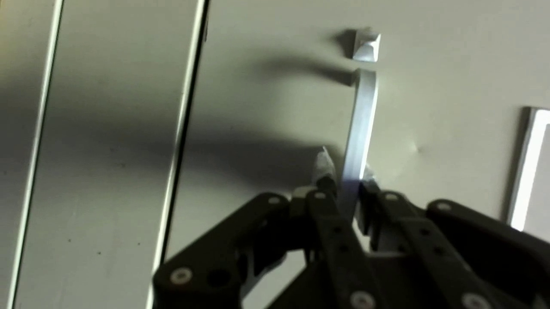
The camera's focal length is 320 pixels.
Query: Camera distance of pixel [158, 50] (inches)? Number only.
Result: 7.7
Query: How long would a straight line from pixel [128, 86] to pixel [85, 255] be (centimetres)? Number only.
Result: 11.2
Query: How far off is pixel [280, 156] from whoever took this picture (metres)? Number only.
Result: 0.192
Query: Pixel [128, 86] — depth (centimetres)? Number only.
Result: 19.7
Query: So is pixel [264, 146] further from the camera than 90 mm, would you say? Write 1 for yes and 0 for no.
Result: 1
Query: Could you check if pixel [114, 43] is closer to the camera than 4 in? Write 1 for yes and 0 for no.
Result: 0
